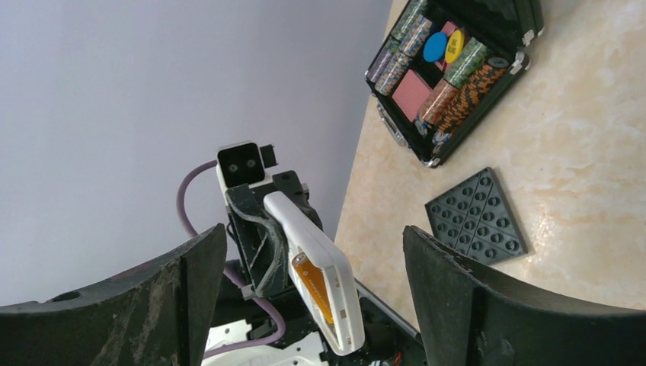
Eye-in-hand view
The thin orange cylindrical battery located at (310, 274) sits 2.4 centimeters from the gripper's fingertips.
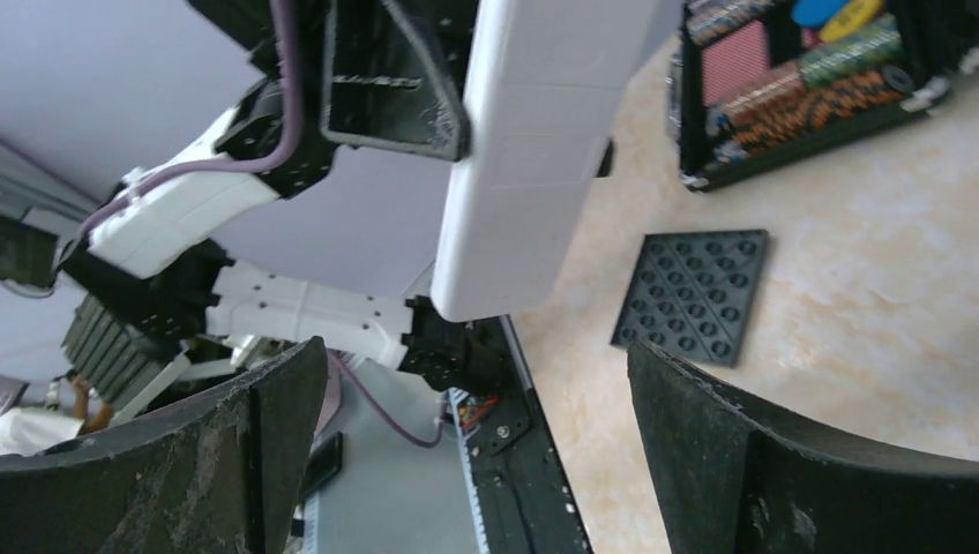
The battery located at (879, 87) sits 42.1 centimeters from the gripper's fingertips.
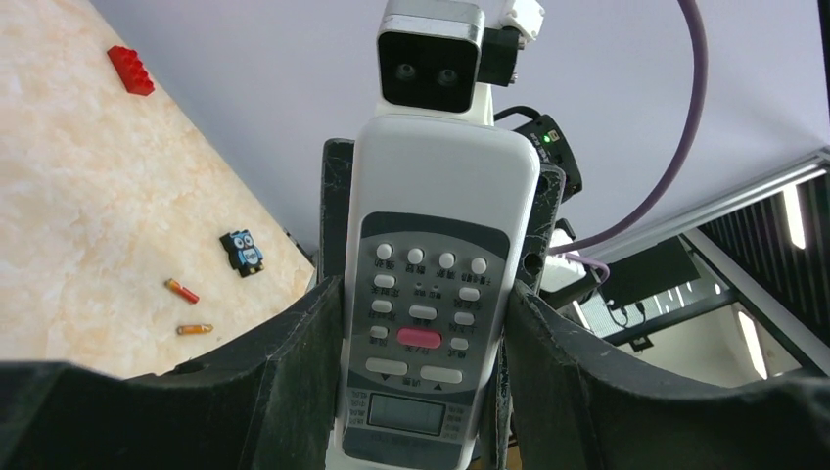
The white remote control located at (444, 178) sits 4.5 centimeters from the gripper's fingertips.
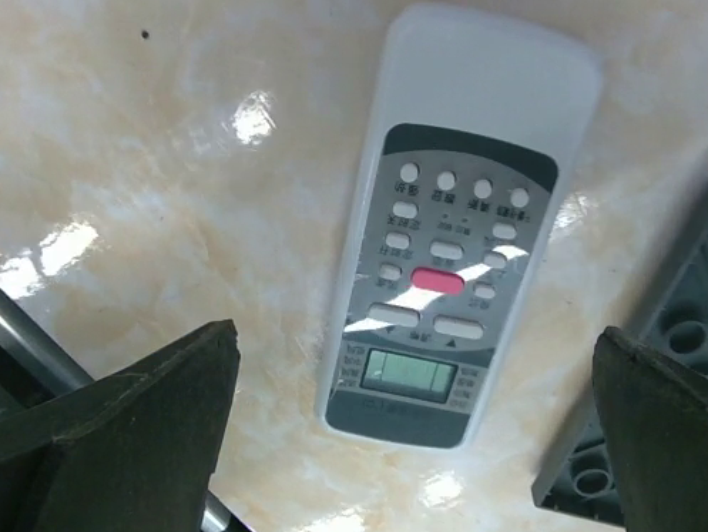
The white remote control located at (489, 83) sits 6.8 centimeters from the gripper's fingertips.
